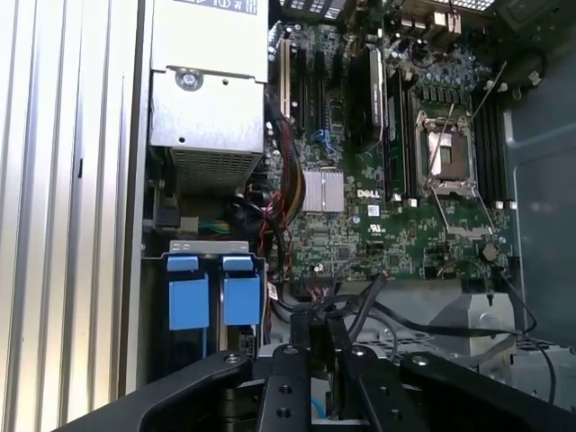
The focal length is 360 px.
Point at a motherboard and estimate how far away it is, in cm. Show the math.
Pixel: (389, 227)
Endpoints: (392, 37), (402, 278)
Size in the image = √((402 − 392)² + (278 − 37)²) = 241 px
True size ≈ 27.2 cm
Distance from the camera = focal length × true size ÷ size in the image = 360 × 27.2 ÷ 241 = 40.6 cm
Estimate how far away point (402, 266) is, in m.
0.39
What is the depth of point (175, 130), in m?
0.20
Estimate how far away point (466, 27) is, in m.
0.42
